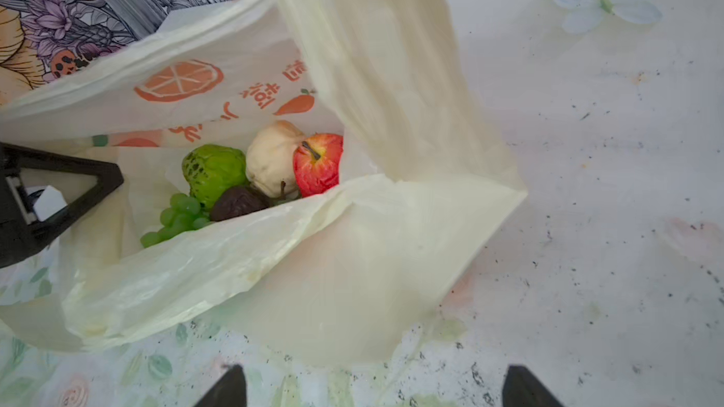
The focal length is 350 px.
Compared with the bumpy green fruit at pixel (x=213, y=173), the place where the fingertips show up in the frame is lower.
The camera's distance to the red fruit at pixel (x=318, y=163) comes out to 28.0 centimetres.
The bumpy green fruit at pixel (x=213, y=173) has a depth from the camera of 32.0 centimetres.
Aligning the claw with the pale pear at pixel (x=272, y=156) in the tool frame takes 8.8 centimetres to the left and 3.0 centimetres down.
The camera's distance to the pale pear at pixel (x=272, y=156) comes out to 31.1 centimetres.
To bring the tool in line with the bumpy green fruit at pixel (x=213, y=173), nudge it left.
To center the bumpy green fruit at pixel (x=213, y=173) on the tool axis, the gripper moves 14.5 centimetres to the left and 4.6 centimetres down.
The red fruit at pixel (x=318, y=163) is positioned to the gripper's left.
